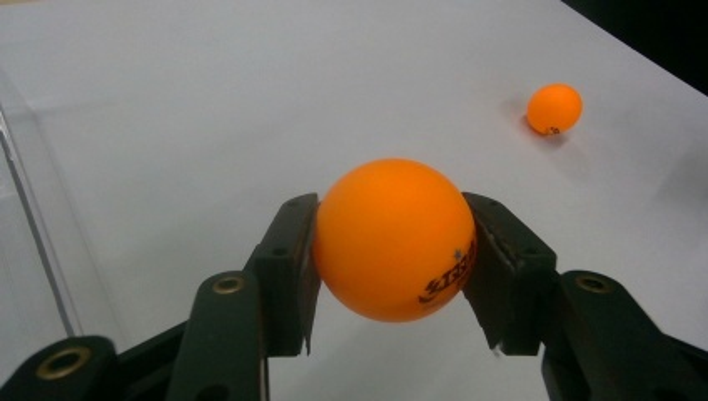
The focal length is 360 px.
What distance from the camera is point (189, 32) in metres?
0.275

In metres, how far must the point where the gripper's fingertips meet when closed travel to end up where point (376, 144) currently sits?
0.149

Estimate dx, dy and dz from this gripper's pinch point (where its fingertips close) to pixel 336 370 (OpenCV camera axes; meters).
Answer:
(-0.018, 0.073, 0.056)

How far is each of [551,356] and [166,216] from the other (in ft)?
0.612

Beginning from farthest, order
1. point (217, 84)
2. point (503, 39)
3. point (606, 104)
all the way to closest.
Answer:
1. point (503, 39)
2. point (606, 104)
3. point (217, 84)

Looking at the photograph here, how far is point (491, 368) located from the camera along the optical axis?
185 millimetres

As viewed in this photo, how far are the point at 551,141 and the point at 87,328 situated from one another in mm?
334

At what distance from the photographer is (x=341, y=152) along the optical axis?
243 millimetres

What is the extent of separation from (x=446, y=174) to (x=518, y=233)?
18.9 centimetres

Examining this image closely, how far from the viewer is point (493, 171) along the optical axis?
265mm

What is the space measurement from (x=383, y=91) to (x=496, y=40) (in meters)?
0.169

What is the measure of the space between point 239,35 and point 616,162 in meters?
0.330

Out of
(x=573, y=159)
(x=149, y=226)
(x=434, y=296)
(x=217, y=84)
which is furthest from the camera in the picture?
(x=573, y=159)

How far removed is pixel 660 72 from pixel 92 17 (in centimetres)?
56.3

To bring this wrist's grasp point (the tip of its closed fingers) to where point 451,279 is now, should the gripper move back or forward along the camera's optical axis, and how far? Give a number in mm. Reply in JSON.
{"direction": "back", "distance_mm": 43}

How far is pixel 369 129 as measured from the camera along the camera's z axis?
260mm

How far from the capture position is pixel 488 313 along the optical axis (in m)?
0.071

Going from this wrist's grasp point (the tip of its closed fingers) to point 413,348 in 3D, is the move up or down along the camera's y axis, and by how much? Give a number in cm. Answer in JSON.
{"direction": "down", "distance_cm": 6.9}

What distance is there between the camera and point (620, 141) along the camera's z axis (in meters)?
0.322

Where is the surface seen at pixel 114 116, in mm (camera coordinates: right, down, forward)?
(-145, -51, 219)

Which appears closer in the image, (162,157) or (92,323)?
(92,323)

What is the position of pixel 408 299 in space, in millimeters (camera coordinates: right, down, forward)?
(11, 19, 69)

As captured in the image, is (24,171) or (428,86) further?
(428,86)

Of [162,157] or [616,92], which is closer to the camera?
[162,157]

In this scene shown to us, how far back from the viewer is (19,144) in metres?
0.196

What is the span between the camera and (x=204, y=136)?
22.5 centimetres

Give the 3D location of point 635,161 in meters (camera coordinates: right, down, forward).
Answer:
(0.245, -0.033, 0.310)
